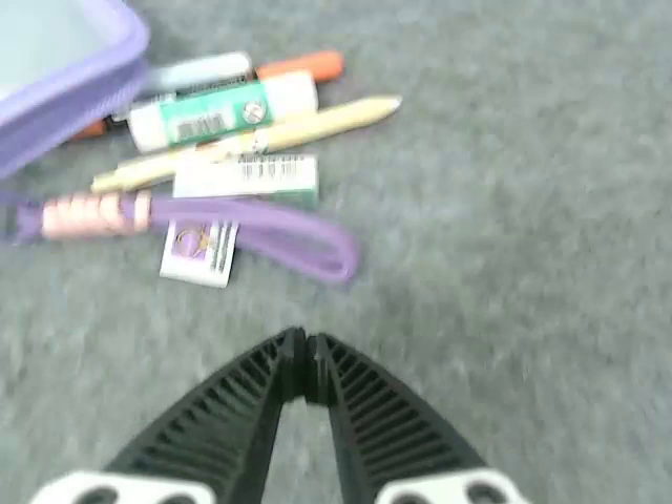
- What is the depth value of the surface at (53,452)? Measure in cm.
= 17.2
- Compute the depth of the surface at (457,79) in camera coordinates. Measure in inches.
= 9.4
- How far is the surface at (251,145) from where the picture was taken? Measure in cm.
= 21.1
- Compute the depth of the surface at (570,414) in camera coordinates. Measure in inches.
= 7.4
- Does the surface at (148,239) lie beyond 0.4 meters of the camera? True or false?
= False
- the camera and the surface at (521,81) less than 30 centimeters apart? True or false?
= True
